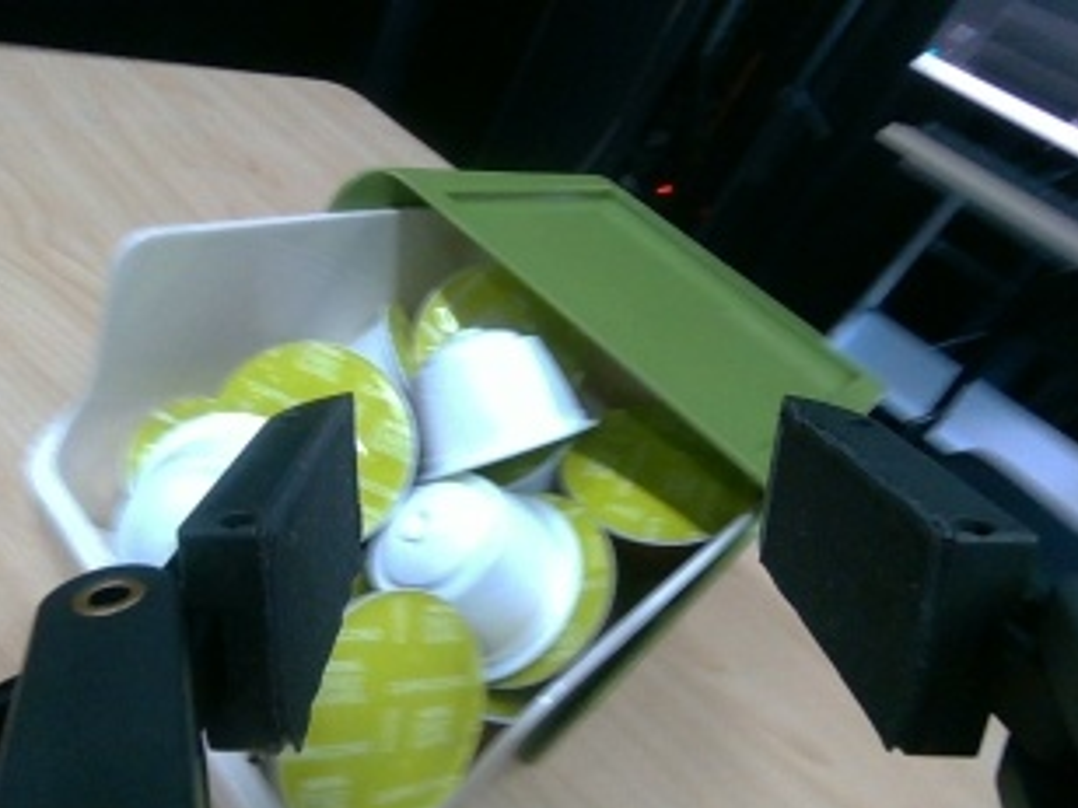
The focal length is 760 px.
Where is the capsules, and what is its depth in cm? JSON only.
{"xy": [484, 393], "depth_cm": 19.2}
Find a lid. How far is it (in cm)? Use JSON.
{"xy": [624, 295], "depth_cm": 22.9}
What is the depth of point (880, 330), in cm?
168.6
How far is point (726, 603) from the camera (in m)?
0.347
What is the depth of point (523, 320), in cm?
23.3
